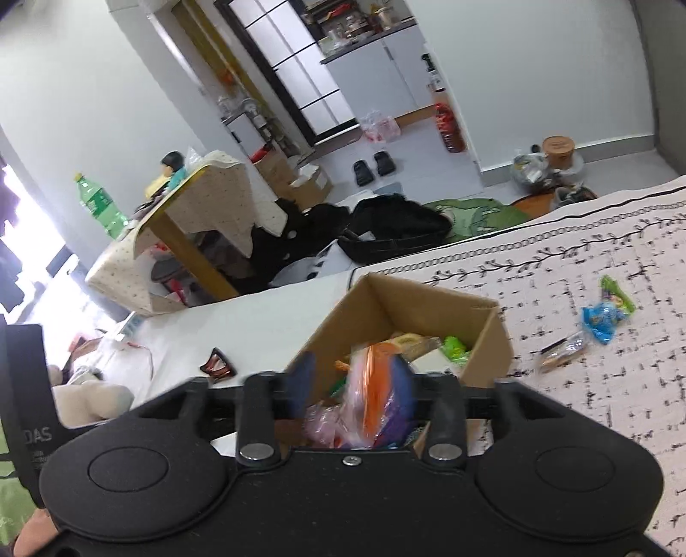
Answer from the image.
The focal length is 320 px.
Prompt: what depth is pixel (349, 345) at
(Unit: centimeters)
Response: That's 34.6 cm.

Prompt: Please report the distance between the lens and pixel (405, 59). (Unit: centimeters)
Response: 189.7 cm, roughly.

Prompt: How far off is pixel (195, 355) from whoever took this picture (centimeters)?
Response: 59.4 cm.

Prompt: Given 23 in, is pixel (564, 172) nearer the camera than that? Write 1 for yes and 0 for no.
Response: 0

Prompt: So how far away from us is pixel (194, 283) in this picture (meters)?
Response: Depth: 1.376 m.

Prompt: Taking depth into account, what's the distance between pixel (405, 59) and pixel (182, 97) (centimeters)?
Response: Looks like 156.1 cm.

